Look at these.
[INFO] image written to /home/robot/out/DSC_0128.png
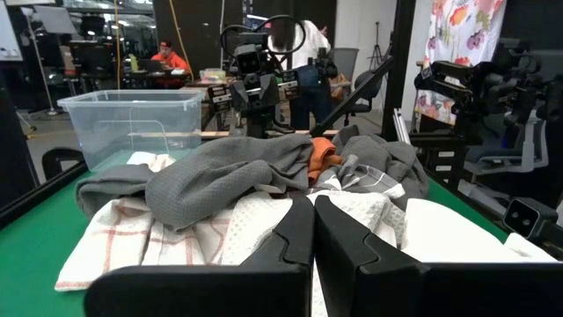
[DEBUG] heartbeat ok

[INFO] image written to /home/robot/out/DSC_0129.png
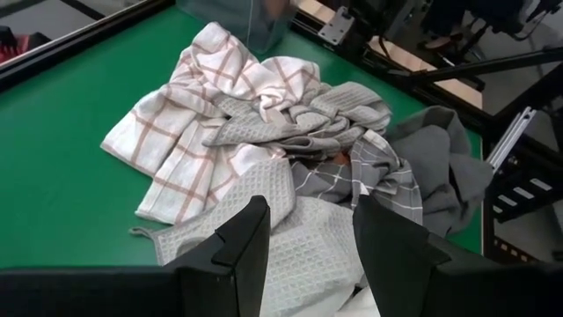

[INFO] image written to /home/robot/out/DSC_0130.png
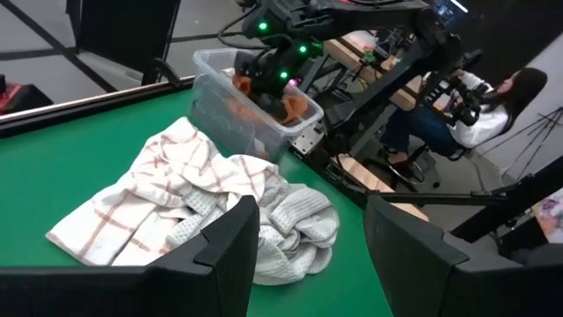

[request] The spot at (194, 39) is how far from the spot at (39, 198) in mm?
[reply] 2901 millimetres.
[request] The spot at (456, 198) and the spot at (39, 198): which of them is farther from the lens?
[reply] The spot at (456, 198).
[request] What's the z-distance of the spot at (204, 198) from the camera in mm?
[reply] 451 millimetres.
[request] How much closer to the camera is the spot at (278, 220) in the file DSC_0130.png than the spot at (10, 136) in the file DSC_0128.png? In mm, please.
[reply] 1005 millimetres.
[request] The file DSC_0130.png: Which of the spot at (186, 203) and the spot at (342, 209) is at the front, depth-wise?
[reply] The spot at (186, 203).
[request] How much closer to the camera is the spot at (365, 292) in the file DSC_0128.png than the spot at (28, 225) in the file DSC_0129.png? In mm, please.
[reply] 254 millimetres.
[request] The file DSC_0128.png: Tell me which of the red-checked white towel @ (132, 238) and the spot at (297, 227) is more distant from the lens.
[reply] The red-checked white towel @ (132, 238).
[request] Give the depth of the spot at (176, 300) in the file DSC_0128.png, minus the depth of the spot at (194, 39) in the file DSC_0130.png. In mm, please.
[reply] -2872 millimetres.
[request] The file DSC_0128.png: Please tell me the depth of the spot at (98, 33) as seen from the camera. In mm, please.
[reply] 3537 millimetres.
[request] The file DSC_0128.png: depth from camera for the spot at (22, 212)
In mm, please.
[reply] 421 millimetres.
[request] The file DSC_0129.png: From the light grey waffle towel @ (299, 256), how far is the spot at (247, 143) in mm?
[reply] 157 millimetres.
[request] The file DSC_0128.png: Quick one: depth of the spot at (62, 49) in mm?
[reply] 3465 millimetres.
